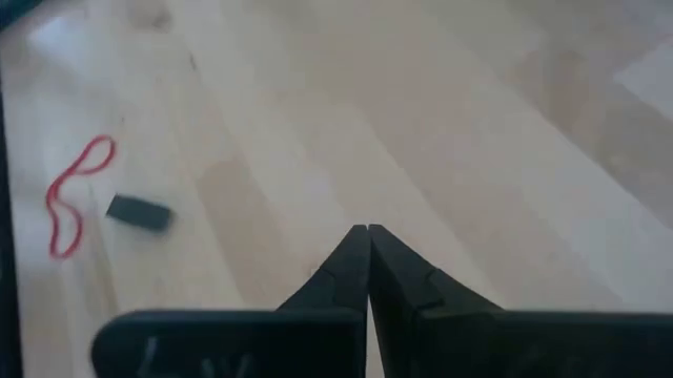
Give me the range from the camera to the point at x=660, y=228.
(1) 17.9 cm
(2) 30.9 cm
Answer:
1
Give me the range from the camera to the point at x=659, y=255.
(1) 34.6 cm
(2) 17.4 cm
(3) 68.6 cm
(4) 8.8 cm
Answer:
2
Give me the range from the camera to the point at x=355, y=323.
(1) 3.4 cm
(2) 2.1 cm
Answer:
1
Give me the range from the camera to the point at x=361, y=190.
(1) 43.1 cm
(2) 23.5 cm
Answer:
2
Give me the range from the camera to the point at x=384, y=288.
(1) 4.4 cm
(2) 8.6 cm
(3) 16.6 cm
(4) 32.0 cm
Answer:
2
Give me the range from the camera to the point at x=90, y=111.
(1) 19.3 cm
(2) 10.5 cm
(3) 35.3 cm
(4) 5.8 cm
Answer:
3
